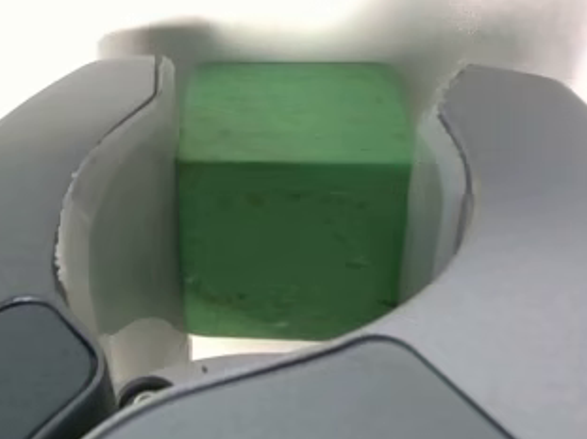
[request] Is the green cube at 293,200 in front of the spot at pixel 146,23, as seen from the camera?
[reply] yes
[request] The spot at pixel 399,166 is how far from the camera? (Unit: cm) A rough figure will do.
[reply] approx. 11cm
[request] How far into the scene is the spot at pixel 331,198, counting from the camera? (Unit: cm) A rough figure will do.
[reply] approx. 11cm
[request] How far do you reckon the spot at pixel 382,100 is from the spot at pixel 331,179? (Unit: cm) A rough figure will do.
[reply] approx. 2cm
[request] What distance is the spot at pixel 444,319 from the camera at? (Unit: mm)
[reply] approx. 68mm
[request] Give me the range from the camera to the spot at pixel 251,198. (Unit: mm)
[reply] approx. 114mm
